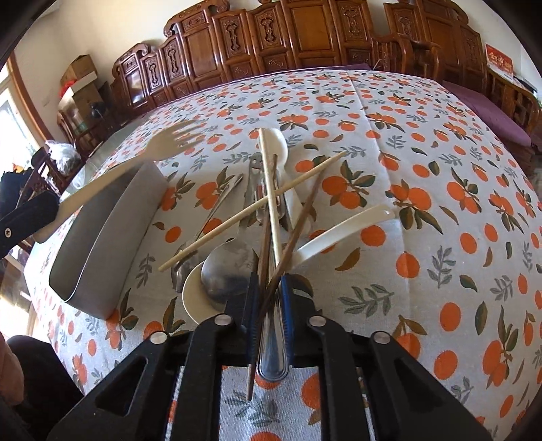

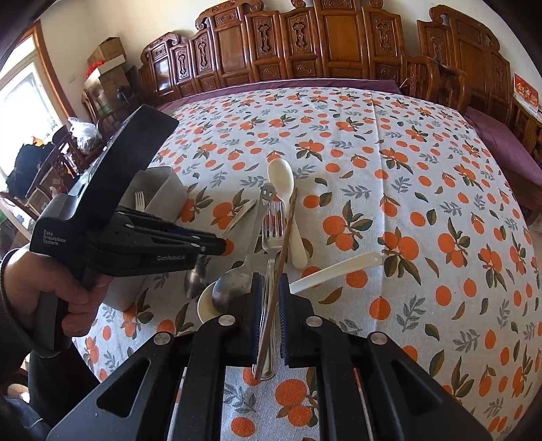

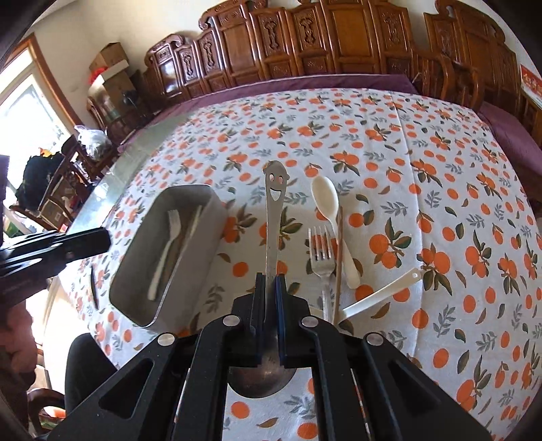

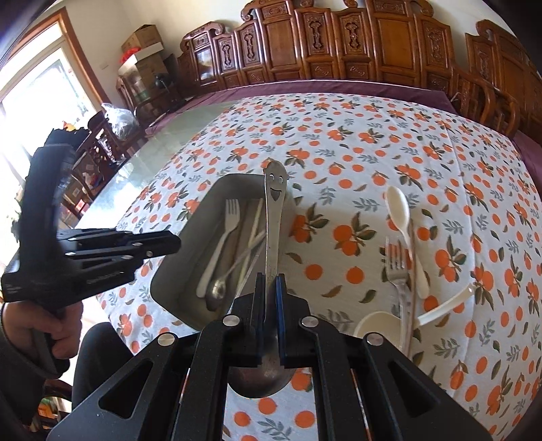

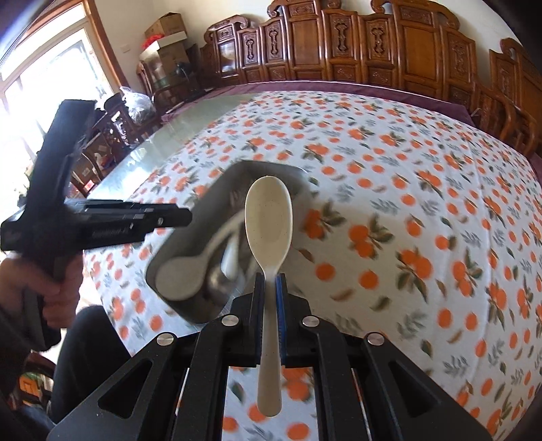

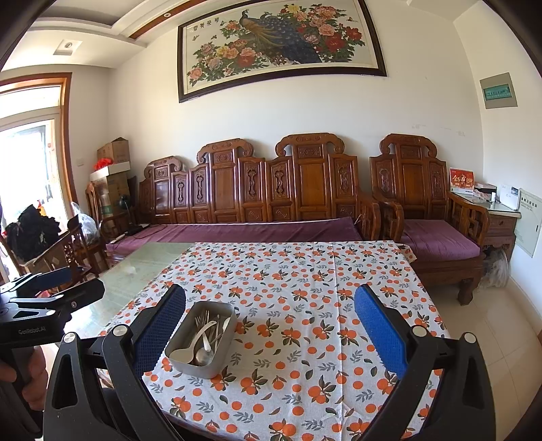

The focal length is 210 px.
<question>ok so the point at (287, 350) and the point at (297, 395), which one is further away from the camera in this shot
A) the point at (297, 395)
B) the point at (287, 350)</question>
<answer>B) the point at (287, 350)</answer>
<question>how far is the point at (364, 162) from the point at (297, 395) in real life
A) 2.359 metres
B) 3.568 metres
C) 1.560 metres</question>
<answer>C) 1.560 metres</answer>
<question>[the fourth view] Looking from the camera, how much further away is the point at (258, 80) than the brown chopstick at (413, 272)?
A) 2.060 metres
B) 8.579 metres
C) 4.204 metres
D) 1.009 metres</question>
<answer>D) 1.009 metres</answer>
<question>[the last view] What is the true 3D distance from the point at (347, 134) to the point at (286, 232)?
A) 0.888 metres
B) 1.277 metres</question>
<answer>A) 0.888 metres</answer>
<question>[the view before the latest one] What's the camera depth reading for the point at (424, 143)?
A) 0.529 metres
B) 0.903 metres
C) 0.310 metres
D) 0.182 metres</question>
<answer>C) 0.310 metres</answer>
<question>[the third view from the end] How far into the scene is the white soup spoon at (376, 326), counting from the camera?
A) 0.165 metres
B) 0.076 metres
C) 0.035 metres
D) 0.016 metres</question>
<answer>A) 0.165 metres</answer>
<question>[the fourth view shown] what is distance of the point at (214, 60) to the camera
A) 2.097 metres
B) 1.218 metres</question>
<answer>B) 1.218 metres</answer>
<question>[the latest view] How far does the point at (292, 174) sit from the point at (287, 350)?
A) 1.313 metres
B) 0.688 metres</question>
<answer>A) 1.313 metres</answer>
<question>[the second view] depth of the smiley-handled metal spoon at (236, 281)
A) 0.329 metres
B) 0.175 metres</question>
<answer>B) 0.175 metres</answer>
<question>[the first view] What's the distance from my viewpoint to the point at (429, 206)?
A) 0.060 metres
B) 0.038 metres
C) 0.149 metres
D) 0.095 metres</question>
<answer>C) 0.149 metres</answer>
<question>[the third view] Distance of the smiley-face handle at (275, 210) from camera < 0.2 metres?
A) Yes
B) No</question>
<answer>A) Yes</answer>
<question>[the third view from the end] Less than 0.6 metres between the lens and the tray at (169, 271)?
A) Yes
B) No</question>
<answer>A) Yes</answer>
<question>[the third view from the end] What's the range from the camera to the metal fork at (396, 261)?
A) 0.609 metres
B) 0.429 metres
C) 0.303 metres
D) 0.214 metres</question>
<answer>D) 0.214 metres</answer>
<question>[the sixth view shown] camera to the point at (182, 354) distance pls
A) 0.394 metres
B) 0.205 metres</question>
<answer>A) 0.394 metres</answer>
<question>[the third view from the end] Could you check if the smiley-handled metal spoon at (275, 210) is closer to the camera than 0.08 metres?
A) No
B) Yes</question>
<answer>A) No</answer>
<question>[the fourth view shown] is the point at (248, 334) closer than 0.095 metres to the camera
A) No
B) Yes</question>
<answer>B) Yes</answer>
